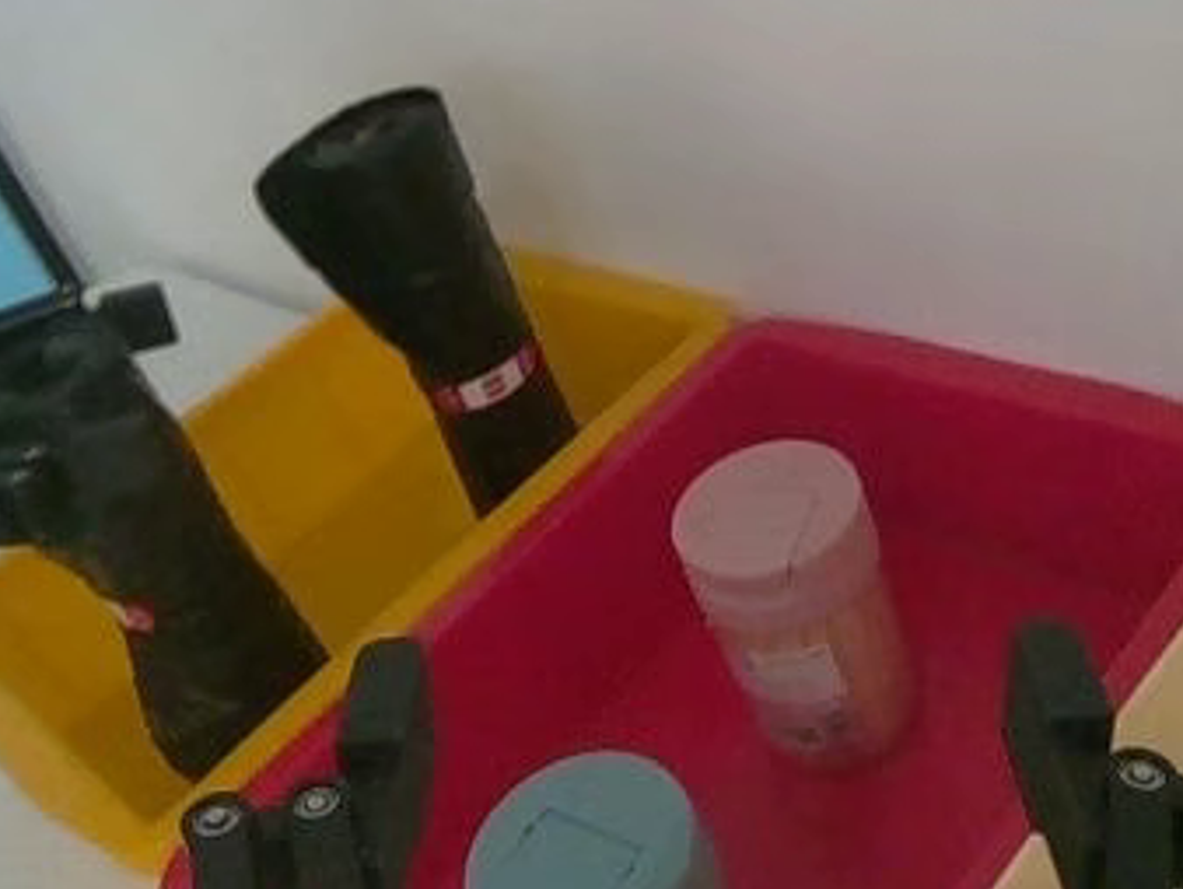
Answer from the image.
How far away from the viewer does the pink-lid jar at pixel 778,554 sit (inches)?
Around 13 in
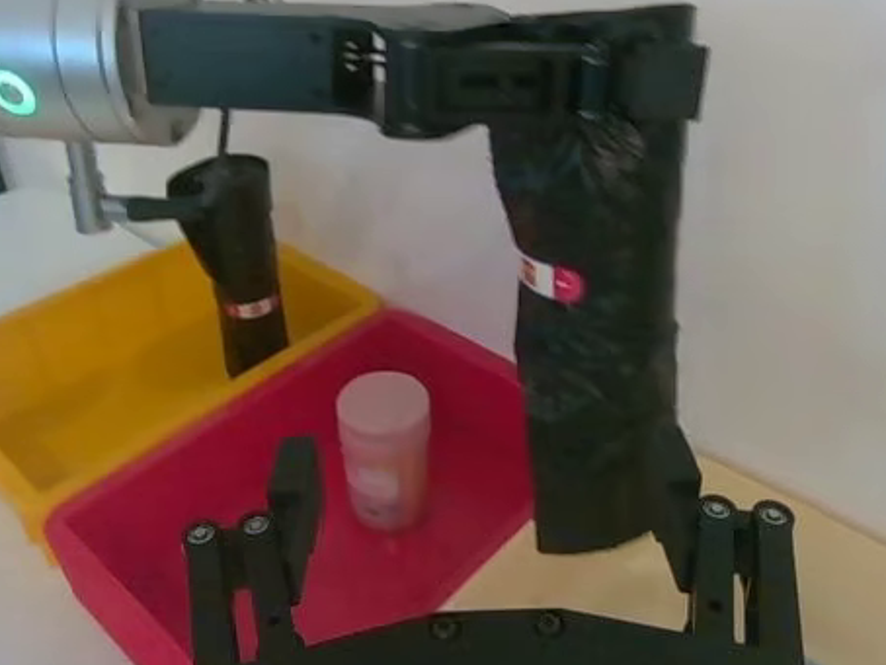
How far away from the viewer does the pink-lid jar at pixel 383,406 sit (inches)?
Around 16 in
